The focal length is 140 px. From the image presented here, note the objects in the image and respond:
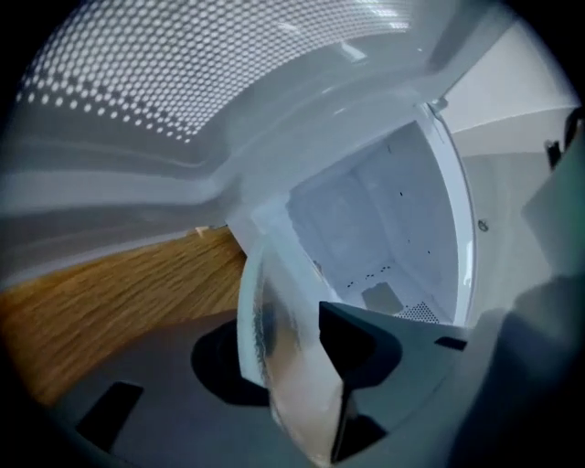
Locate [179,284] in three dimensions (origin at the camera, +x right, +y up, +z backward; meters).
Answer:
(-0.080, -0.035, -0.078)

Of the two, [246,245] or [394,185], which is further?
[394,185]

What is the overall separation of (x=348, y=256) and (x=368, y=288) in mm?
100

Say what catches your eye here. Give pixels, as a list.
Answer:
- clear glass turntable plate [273,338]

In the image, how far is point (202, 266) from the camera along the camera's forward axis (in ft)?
0.334

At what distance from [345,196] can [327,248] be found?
14.6 centimetres

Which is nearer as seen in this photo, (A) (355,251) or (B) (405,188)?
(B) (405,188)

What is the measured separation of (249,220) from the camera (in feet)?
0.394

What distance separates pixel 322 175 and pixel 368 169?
10.0 cm

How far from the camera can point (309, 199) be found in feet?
1.120

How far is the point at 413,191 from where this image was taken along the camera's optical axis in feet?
0.541

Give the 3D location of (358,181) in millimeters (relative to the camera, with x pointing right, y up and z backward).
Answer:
(156, 128, -301)

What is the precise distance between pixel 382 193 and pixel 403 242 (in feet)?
0.401

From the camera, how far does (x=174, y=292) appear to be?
72 millimetres

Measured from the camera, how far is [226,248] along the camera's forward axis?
136 millimetres

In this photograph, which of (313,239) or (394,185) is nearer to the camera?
(394,185)

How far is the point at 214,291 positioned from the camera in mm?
102

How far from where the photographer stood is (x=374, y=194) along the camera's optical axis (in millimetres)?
277
